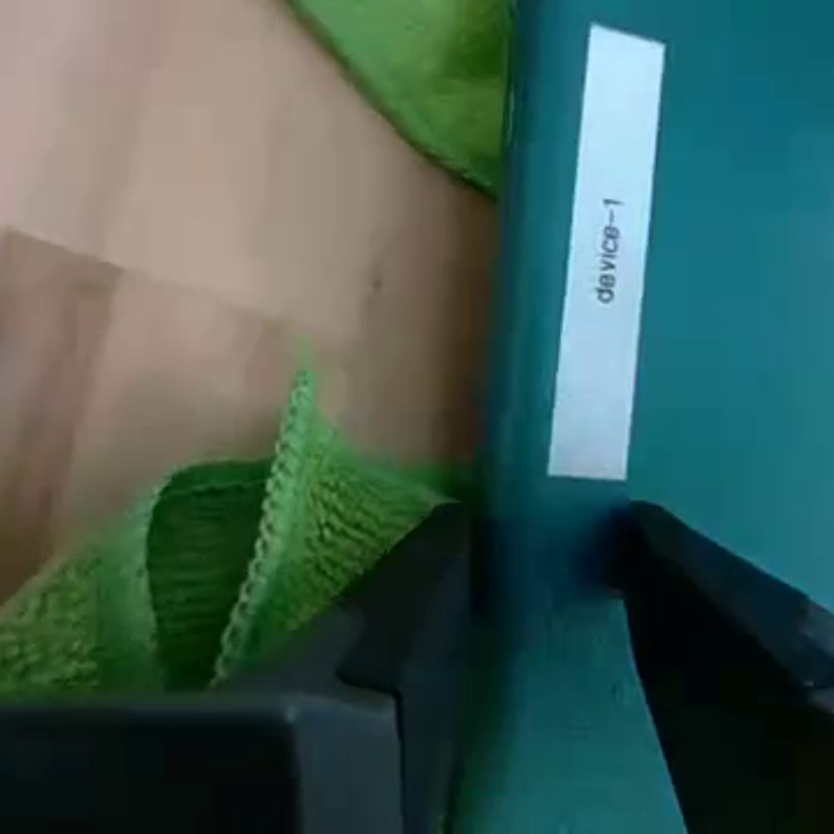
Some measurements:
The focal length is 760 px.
To grab the green cloth at pixel column 177, row 598, do I steer left or right?
left
Robot, is the green fabric at pixel column 418, row 47 under 10 centimetres from your finger tips? Write 1 for yes and 0 for no.
1
the depth at the green cloth at pixel column 177, row 598? Use cm. Just the number.
8.7
